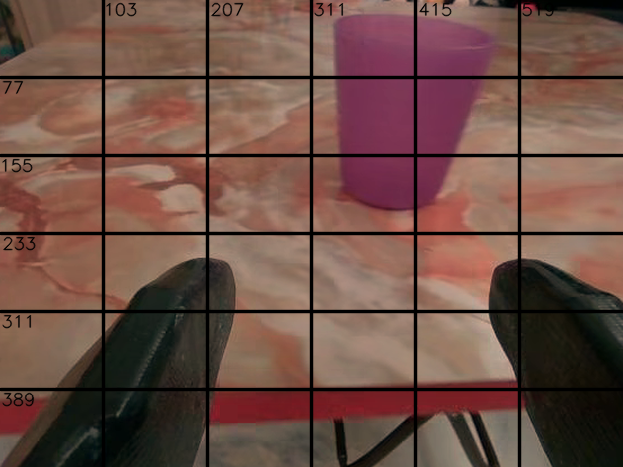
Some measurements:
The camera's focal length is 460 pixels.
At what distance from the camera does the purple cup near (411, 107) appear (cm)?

About 19.8 centimetres.

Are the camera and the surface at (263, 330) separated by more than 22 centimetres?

No.

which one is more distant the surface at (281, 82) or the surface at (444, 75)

The surface at (281, 82).

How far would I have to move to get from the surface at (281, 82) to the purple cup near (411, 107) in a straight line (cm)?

About 23.5 centimetres.

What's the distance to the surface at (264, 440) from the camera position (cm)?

About 90.0 centimetres.

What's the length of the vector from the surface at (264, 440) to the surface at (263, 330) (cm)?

About 83.0 centimetres.

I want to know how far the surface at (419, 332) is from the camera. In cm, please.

About 16.7 centimetres.

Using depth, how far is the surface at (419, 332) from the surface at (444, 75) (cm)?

About 10.8 centimetres.

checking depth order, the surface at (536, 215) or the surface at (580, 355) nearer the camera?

The surface at (580, 355).

